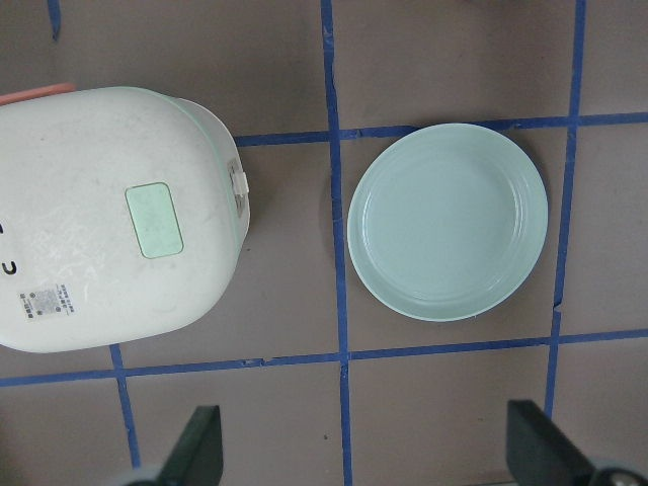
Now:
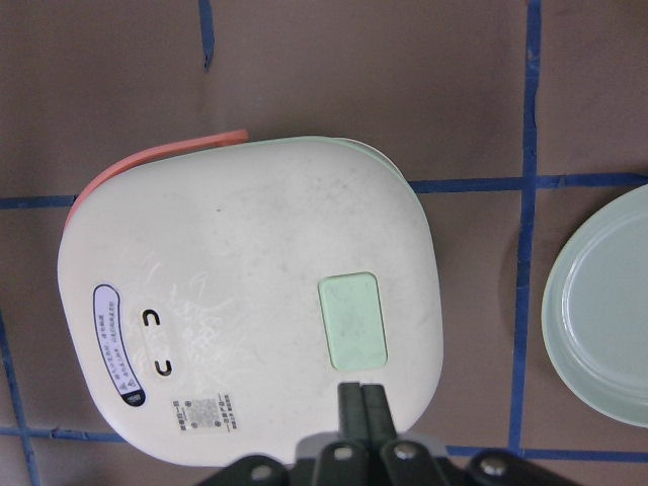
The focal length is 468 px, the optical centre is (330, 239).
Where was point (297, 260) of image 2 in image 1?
[107, 175]
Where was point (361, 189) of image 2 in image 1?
[152, 121]
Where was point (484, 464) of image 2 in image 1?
on the gripper
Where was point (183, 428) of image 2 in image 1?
[30, 316]
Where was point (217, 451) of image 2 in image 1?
[59, 333]
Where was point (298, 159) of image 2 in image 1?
[102, 99]
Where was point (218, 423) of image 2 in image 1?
[58, 309]
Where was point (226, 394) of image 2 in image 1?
[62, 284]
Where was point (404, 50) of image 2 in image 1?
[226, 26]
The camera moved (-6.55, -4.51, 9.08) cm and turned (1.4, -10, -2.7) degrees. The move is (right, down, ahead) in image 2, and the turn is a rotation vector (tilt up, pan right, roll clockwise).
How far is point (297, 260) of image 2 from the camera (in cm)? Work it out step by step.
Same point in image 1: (107, 175)
Lens distortion: small
Corrected for the turn = (107, 175) rotated by (-1.4, 10, 2.7) degrees = (204, 182)
Shift in x = 204 - 297 = -93 px
Pixels from centre = 204 - 330 = -126 px
Depth = (focal length · move right - pixels from centre · move ahead) / shift = (468 · (-6.55) - (-126) · 9.08) / (-93) = (-3065.4 - (-1144.08)) / (-93) = -1921.32 / (-93) = 20.7 cm
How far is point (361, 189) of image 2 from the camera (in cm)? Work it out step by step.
Same point in image 1: (152, 121)
Lens distortion: small
Corrected for the turn = (152, 121) rotated by (-1.4, 10, 2.7) degrees = (246, 132)
Shift in x = 246 - 361 = -115 px
Pixels from centre = 246 - 330 = -84 px
Depth = (focal length · move right - pixels from centre · move ahead) / shift = (468 · (-6.55) - (-84) · 9.08) / (-115) = (-3065.4 - (-762.72)) / (-115) = -2302.68 / (-115) = 20.0 cm
